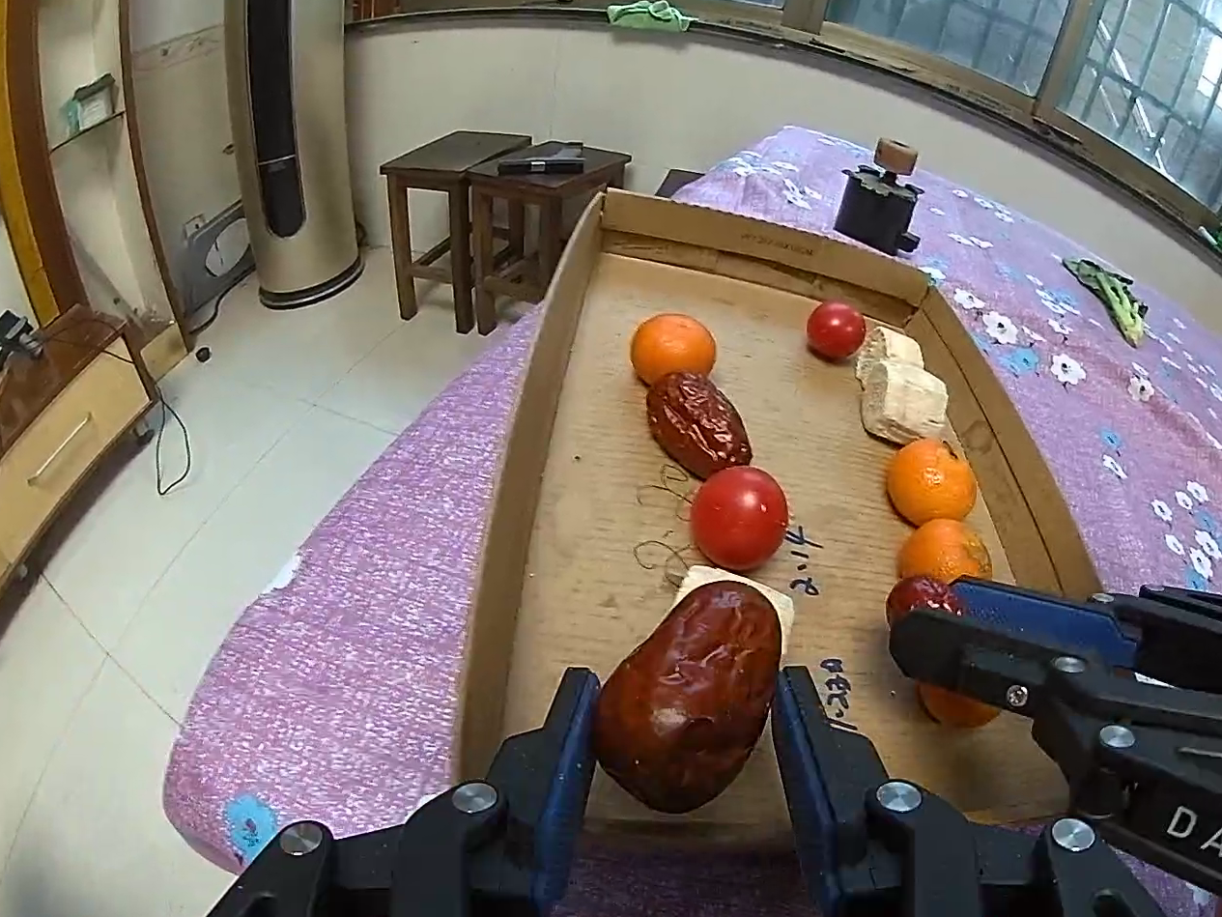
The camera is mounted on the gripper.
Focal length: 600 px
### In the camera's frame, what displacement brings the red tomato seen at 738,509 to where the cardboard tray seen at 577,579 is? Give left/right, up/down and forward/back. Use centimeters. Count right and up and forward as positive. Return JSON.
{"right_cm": -4.7, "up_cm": -2.0, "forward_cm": 0.7}

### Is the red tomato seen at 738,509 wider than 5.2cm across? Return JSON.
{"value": false}

